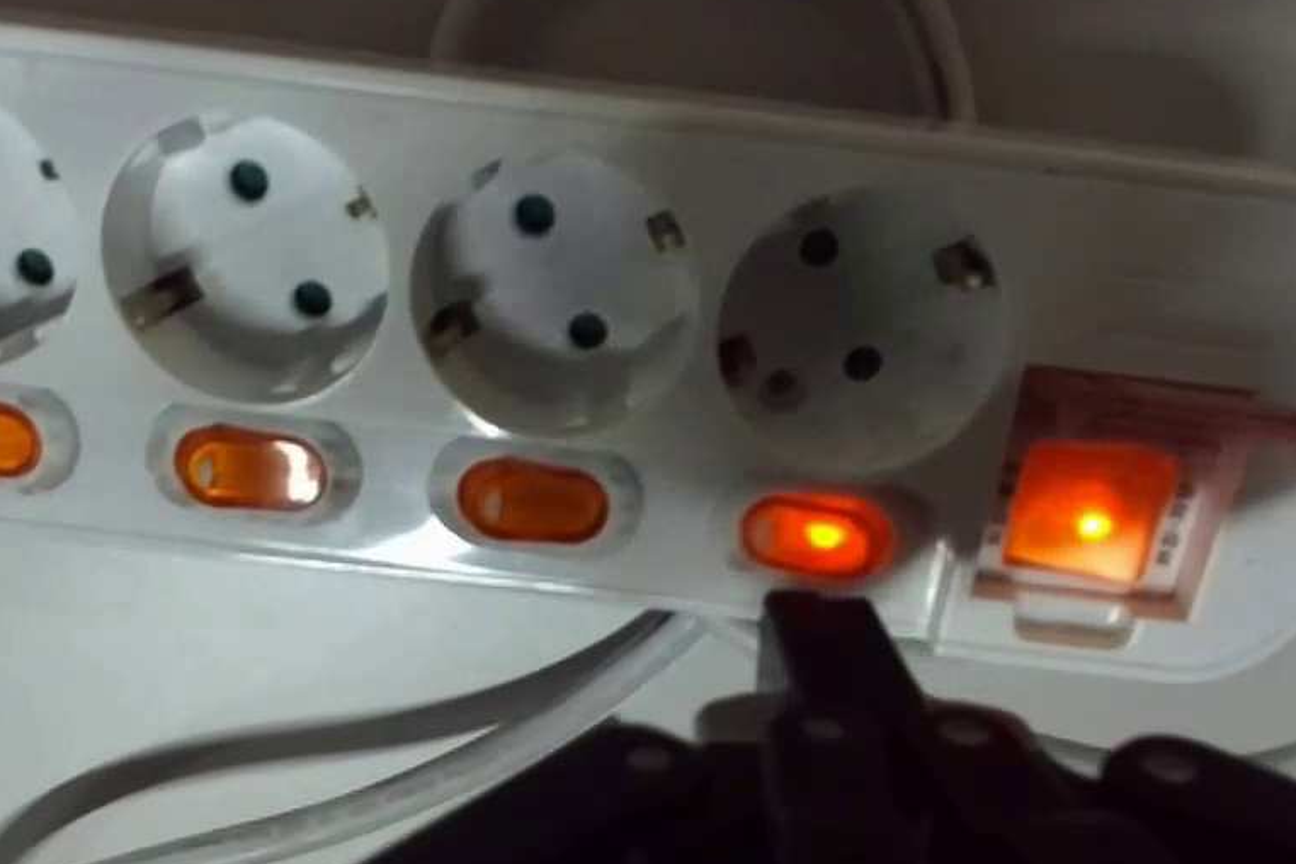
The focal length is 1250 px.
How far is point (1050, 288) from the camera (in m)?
0.170
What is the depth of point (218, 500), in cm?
18.6
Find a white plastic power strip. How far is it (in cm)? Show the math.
Position in the image: (1172, 267)
Endpoints: (412, 573), (472, 80)
Apparent size = sqrt((472 - 412)**2 + (573 - 80)**2) = 497 px
Actual size ~ 7.2 cm
Depth = focal length * actual size / apparent size = 1250 * 7.2 / 497 = 18.1 cm
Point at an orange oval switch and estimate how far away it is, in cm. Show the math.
Position in the image: (529, 502)
Endpoints: (456, 497), (609, 505)
Apparent size = sqrt((609 - 456)**2 + (505 - 497)**2) = 153 px
Actual size ~ 2.3 cm
Depth = focal length * actual size / apparent size = 1250 * 2.3 / 153 = 18.8 cm
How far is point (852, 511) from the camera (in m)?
0.184
